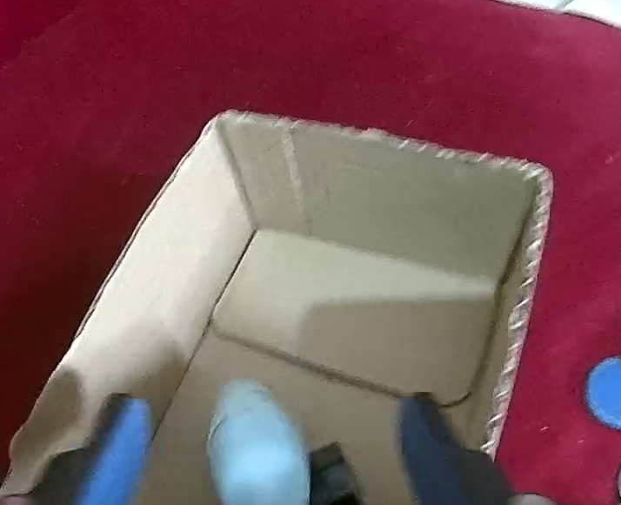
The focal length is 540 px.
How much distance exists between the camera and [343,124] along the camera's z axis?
0.280 metres

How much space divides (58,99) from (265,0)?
0.171 meters

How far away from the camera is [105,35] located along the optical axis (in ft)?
1.292

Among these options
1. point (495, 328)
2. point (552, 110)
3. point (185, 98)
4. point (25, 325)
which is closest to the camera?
point (495, 328)

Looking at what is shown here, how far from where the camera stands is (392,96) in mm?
287

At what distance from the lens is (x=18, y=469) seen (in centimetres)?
12.7

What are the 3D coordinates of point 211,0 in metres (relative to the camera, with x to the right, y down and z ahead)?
(-0.077, -0.203, 0.393)

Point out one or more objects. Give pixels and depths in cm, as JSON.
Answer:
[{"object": "pale blue tube", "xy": [257, 465], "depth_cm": 13.3}, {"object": "cardboard box", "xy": [525, 267], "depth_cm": 14.3}]

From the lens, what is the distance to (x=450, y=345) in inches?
7.80

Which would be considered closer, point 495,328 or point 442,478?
point 442,478

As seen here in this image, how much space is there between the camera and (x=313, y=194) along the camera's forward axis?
0.688 feet

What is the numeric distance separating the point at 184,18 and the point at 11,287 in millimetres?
246

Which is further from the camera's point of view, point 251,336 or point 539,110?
point 539,110

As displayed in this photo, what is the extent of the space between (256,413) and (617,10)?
1.141 ft

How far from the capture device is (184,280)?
0.635 feet

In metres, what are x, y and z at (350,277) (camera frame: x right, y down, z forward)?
(0.016, 0.010, 0.220)

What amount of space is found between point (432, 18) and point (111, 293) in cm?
27.8

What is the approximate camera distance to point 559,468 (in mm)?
168
